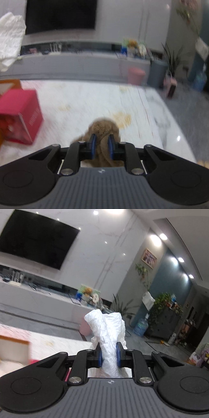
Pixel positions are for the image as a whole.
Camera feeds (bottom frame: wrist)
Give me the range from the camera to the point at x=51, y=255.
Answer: 146.5 centimetres.
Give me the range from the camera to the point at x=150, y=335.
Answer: 304.4 centimetres.
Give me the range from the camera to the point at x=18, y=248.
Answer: 118.5 centimetres.
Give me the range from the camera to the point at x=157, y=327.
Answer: 296.8 centimetres.
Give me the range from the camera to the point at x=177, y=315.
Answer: 321.3 centimetres.
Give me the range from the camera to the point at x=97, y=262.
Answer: 191.1 centimetres.
